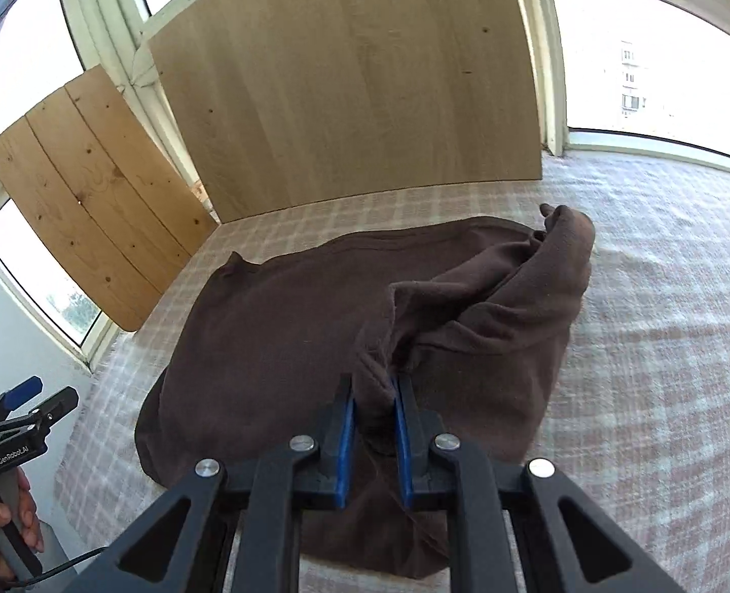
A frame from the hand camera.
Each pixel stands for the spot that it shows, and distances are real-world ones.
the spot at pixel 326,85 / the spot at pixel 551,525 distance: 0.463 metres.
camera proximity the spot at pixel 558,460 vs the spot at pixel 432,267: The spot at pixel 558,460.
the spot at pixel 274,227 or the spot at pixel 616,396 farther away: The spot at pixel 274,227.
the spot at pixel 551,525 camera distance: 0.043 metres.
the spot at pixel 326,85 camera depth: 0.350 metres.
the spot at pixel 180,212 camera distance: 0.487 metres.
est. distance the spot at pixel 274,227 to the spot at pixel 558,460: 0.450 metres.
